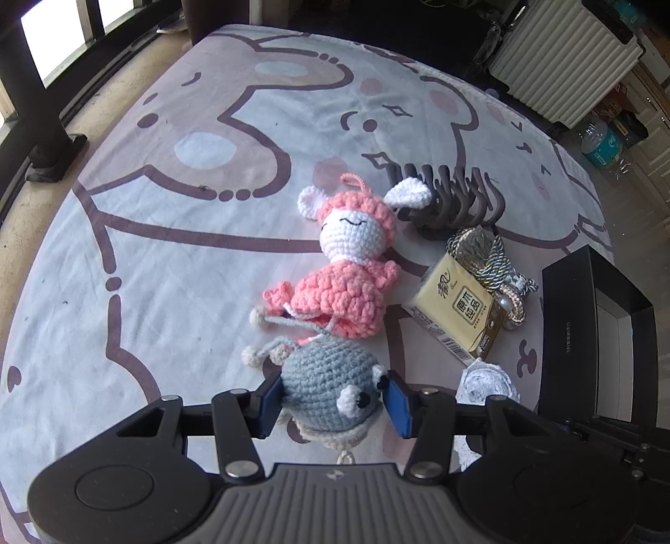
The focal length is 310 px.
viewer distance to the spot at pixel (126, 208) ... 21.5 centimetres
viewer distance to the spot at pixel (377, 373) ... 13.2 centimetres
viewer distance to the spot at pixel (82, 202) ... 21.0 centimetres
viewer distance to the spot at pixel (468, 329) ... 21.3 centimetres
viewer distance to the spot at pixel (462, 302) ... 21.7 centimetres
